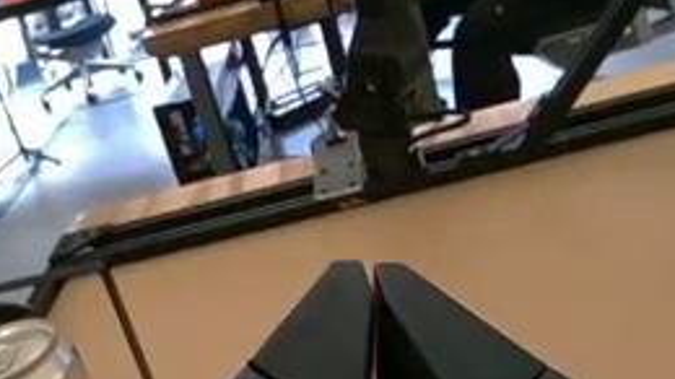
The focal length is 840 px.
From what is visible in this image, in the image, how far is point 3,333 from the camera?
1.429 feet

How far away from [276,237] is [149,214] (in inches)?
6.90

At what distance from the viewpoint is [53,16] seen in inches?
171.12

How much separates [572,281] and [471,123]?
0.324 m

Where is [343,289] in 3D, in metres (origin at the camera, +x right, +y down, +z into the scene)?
(0.001, 0.011, 0.096)

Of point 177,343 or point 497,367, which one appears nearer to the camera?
point 497,367

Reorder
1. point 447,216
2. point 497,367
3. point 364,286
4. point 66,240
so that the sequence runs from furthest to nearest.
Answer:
point 66,240 → point 447,216 → point 364,286 → point 497,367

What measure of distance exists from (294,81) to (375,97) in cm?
211.6

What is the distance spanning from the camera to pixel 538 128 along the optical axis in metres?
0.886

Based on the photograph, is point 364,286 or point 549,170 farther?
point 549,170

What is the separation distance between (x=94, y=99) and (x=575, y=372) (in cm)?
447.2

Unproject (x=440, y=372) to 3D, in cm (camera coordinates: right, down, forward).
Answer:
(0.9, 1.6, 7.6)

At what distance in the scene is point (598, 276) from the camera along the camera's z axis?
67.5 centimetres

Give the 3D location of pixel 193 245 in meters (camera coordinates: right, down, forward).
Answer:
(-0.159, 0.061, 0.915)

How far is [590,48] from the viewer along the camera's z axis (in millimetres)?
835

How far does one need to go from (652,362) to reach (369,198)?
1.274 ft

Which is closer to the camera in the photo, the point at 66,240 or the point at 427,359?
the point at 427,359

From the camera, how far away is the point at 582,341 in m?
0.603

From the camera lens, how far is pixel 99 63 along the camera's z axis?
4398 millimetres

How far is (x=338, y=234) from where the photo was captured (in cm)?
85.9

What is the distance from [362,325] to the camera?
85 mm

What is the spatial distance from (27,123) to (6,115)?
0.177 metres

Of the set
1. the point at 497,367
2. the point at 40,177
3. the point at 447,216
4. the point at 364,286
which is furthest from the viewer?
the point at 40,177
